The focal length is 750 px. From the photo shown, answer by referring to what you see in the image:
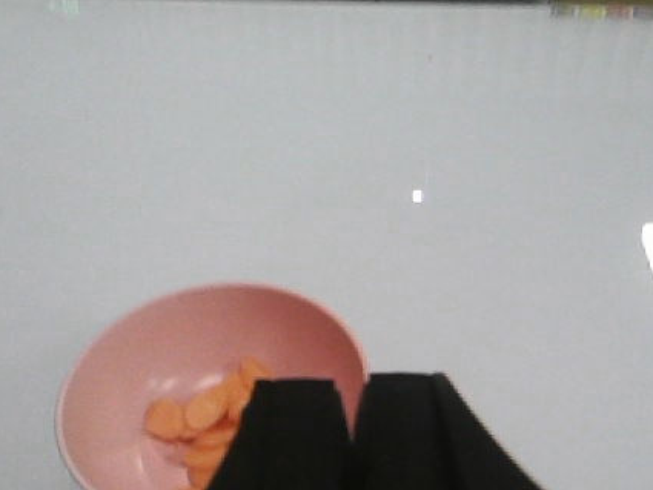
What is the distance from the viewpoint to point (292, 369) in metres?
0.394

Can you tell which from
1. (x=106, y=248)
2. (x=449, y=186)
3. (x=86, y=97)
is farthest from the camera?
(x=86, y=97)

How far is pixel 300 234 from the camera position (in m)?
0.504

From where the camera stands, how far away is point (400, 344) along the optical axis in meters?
0.427

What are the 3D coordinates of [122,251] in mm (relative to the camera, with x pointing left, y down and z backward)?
(133, 4, -495)

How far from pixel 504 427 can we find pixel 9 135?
17.56 inches

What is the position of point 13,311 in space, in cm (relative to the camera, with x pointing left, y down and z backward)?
(18.6, 3.9, -45.7)

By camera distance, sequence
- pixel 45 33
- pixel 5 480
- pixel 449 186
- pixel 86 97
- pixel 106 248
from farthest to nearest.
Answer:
pixel 45 33 → pixel 86 97 → pixel 449 186 → pixel 106 248 → pixel 5 480

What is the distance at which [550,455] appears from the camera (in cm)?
37.3

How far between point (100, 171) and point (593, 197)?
0.361 metres

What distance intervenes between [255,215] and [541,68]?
0.322 metres

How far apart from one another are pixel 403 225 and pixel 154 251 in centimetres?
16.6

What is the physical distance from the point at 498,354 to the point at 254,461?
34.3 cm

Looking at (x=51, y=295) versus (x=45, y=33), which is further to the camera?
(x=45, y=33)

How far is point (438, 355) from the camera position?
0.420 metres

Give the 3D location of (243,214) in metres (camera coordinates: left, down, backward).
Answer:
(0.057, -0.021, -0.522)

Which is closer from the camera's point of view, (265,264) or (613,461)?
(613,461)

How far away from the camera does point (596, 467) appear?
14.49 inches

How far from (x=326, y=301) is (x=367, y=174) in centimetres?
13.7

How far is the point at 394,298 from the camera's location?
17.93 inches

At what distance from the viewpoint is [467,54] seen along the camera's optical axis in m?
0.701

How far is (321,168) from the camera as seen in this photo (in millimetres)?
564
